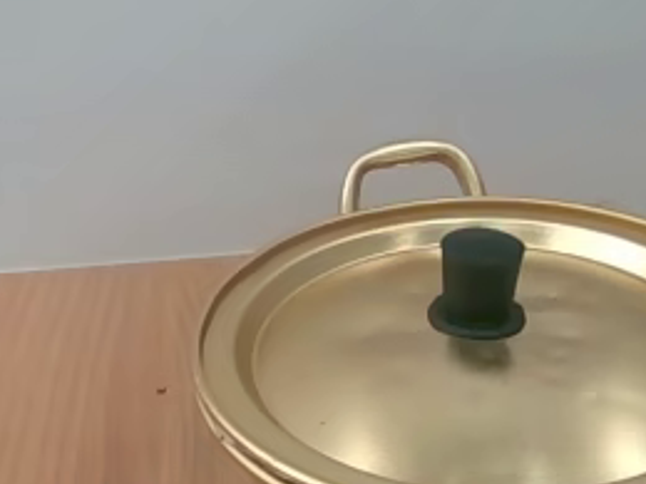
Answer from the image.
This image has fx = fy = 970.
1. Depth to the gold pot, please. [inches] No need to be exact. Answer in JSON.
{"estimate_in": 10}
